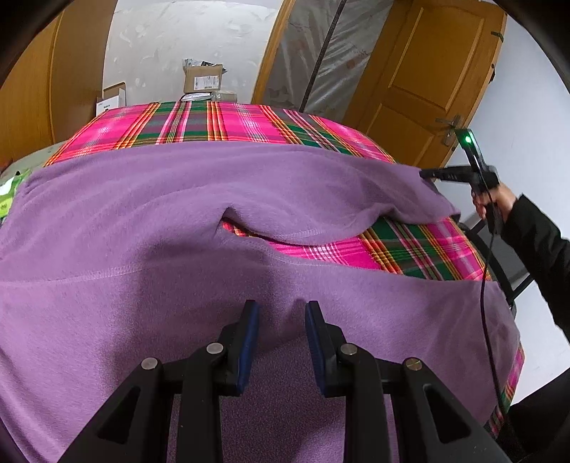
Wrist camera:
Check whether the distance from the camera to the purple fleece garment seen at x=178, y=199 is below 6 centimetres. Answer yes or no.
=> no
Tell me how far it is between the purple fleece garment seen at x=178, y=199 and the spot at pixel x=269, y=82. [cm] Write numbers in words.
=> one hundred fifty-two centimetres
Depth reading at the spot at pixel x=319, y=78, in cm? Write numbers in words.
=> one hundred twenty-five centimetres
how far away is the spot at pixel x=450, y=278 from the spot at pixel x=262, y=376
[cm] Write numbers in words.
=> twenty-six centimetres
What distance is there between the spot at pixel x=307, y=109 and the spot at pixel x=317, y=79, in cm? Write numbers in words.
=> twenty-seven centimetres
what is distance of the spot at pixel x=307, y=109 to the camera
[cm] Write numbers in words.
=> one hundred forty-five centimetres
Which object, the spot at pixel x=317, y=79 or the spot at pixel x=262, y=376, has more distance to the camera?
=> the spot at pixel x=317, y=79
which is deeper the spot at pixel x=291, y=279 or the spot at pixel x=450, y=278
=> the spot at pixel x=450, y=278
